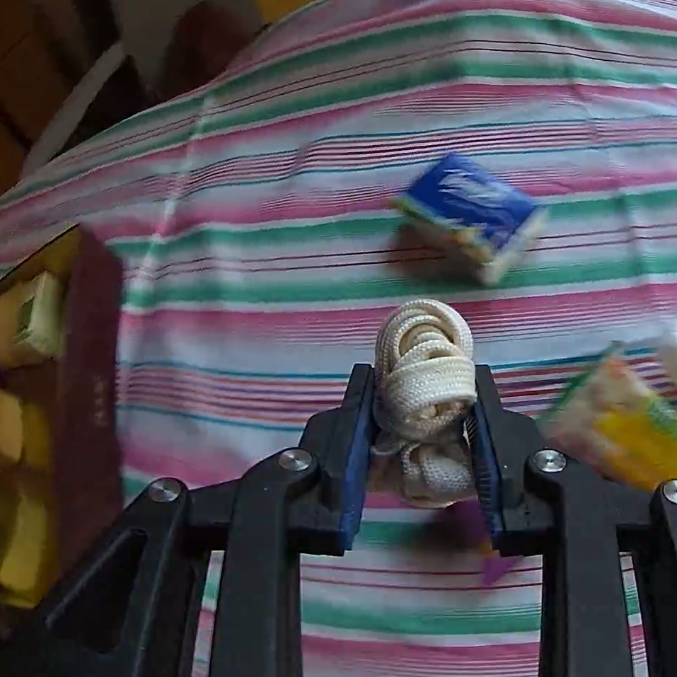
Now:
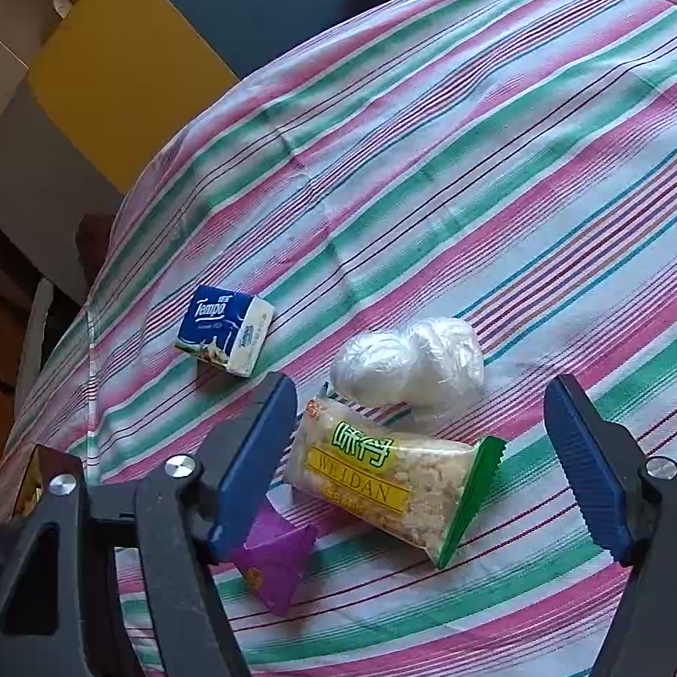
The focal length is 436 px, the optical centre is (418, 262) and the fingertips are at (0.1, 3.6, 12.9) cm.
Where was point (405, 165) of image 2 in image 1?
out of view
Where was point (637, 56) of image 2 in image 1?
out of view
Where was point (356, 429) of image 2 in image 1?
[668, 407]
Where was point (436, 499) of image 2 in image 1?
out of view
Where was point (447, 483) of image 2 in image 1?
out of view
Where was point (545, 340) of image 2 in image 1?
out of view
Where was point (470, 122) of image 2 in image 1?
out of view
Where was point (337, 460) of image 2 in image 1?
[643, 433]
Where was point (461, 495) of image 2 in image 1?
out of view
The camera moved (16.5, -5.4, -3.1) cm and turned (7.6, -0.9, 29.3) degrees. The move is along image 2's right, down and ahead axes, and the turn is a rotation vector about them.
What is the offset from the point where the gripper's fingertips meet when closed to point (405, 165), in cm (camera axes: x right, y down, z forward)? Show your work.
Match in image 1: out of view, so can't triangulate
Depth by eye ≈ 29.8 cm
Right of the camera = (x - centre x) · depth / focal length = (405 - 418) · 29.8 / 436 = -0.9 cm
Down from the camera = (y - centre y) · depth / focal length = (165 - 262) · 29.8 / 436 = -6.6 cm
Offset = (right, down, depth) - fingertips = (-0.9, -6.6, 29.8) - (0.1, 3.6, 12.9) = (-1.0, -10.2, 16.9) cm
Between the fingers? no
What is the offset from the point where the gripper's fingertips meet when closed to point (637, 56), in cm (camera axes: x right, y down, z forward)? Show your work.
Match in image 1: out of view, so can't triangulate
Depth by eye ≈ 25.0 cm
Right of the camera ≈ 15.1 cm
Down from the camera ≈ -14.3 cm
Offset = (right, down, depth) - fingertips = (15.1, -14.3, 25.0) - (0.1, 3.6, 12.9) = (15.0, -17.9, 12.1) cm
Between the fingers? no
